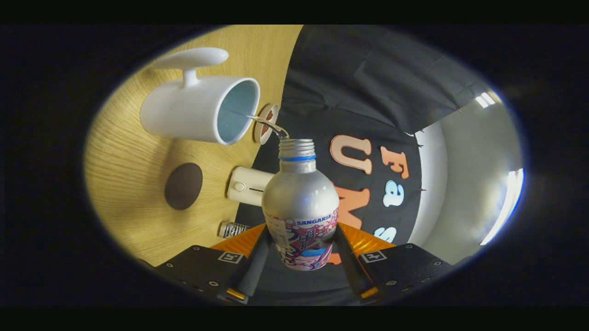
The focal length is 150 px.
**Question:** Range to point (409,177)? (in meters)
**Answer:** roughly 0.922 m

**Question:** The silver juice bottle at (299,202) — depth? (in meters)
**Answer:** roughly 0.101 m

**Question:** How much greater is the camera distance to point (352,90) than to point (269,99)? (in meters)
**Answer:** roughly 0.246 m

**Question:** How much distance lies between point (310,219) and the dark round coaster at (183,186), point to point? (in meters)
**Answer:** roughly 0.227 m

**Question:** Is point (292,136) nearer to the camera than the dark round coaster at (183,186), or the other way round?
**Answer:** the dark round coaster at (183,186)

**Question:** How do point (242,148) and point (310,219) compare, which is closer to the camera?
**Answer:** point (310,219)

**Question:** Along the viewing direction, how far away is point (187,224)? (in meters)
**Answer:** roughly 0.227 m

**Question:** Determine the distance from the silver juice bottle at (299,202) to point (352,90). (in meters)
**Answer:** roughly 0.982 m

